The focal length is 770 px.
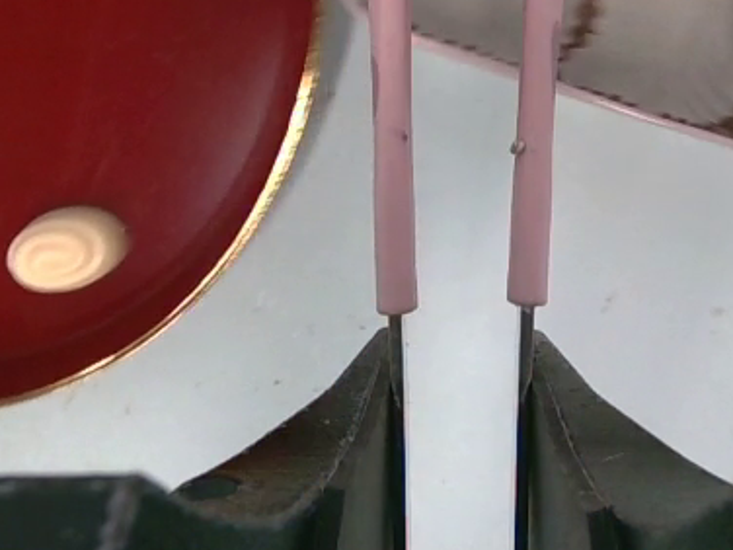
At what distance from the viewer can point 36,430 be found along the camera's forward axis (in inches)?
12.10

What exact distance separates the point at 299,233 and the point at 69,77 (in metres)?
0.09

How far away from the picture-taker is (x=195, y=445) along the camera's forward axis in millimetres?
301

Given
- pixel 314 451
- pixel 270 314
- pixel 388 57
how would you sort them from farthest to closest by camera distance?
pixel 270 314, pixel 388 57, pixel 314 451

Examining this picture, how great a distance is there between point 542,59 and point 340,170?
0.515 ft

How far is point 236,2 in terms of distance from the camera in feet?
0.81

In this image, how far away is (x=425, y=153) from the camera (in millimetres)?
257

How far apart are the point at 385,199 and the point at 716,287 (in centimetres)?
18.5

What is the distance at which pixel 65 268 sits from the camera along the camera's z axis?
268mm

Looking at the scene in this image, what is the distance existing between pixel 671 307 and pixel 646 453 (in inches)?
7.66

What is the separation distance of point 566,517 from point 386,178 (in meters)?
0.06

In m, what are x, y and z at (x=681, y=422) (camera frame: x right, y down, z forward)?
(0.118, 0.055, 0.273)

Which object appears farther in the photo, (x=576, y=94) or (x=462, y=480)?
(x=462, y=480)

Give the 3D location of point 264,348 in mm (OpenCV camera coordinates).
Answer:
(-36, 26, 285)

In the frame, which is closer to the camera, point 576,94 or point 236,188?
point 576,94

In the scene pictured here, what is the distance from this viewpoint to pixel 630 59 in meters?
0.23

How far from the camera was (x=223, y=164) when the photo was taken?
10.41 inches

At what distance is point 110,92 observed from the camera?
0.862ft

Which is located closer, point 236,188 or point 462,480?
point 236,188

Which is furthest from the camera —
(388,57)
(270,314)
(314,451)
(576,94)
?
(270,314)

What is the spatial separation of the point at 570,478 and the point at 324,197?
19.9cm

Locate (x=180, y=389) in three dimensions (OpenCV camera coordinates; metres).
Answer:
(-0.068, 0.042, 0.295)

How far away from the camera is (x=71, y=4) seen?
0.840 feet
